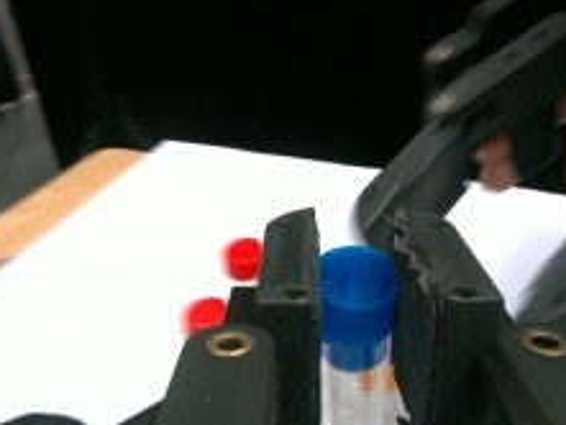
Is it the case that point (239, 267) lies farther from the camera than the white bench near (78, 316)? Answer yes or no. no
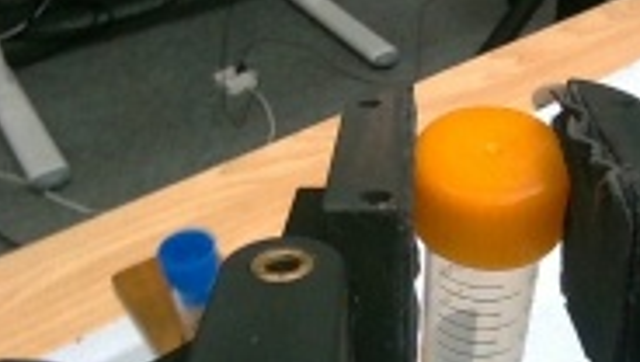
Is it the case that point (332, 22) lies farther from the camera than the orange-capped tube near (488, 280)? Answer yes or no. yes
